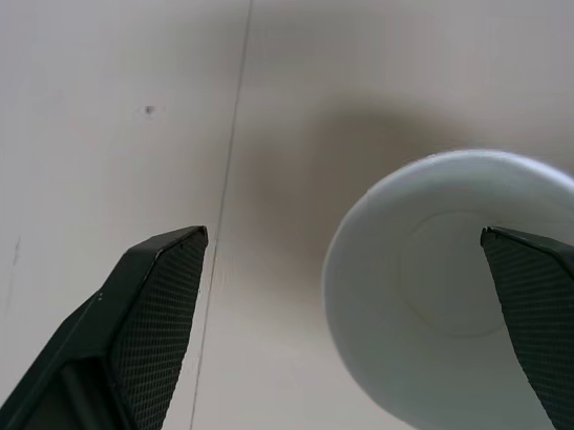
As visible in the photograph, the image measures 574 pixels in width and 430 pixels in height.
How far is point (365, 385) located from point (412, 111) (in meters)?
0.123

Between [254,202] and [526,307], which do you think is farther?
[254,202]

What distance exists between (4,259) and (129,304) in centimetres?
29.8

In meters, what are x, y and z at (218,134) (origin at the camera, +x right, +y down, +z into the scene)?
(-0.037, -0.044, 0.227)

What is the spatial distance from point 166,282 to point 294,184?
0.443ft

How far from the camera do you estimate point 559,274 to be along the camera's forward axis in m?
0.072

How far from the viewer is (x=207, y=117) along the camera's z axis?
9.06 inches

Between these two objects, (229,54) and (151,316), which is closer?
(151,316)

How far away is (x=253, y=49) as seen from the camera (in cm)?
22.0

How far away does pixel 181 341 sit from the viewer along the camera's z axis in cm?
8.7

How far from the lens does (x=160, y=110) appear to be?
0.242 m

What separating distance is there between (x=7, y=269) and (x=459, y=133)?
0.310 m

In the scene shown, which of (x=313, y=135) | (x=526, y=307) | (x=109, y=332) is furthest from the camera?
(x=313, y=135)

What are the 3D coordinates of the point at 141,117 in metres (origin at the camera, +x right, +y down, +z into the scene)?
(-0.087, -0.058, 0.248)

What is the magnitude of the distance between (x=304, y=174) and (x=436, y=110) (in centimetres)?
6.8

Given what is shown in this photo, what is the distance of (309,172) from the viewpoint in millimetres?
204

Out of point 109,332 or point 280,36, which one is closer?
point 109,332

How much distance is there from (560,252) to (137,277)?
76mm

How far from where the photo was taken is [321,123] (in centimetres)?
20.3

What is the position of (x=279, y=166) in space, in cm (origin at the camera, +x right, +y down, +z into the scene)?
(-0.4, -2.5, 21.1)

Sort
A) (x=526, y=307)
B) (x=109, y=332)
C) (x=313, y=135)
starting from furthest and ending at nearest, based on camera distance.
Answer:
(x=313, y=135)
(x=526, y=307)
(x=109, y=332)

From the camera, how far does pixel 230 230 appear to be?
0.220m

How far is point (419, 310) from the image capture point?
0.482ft
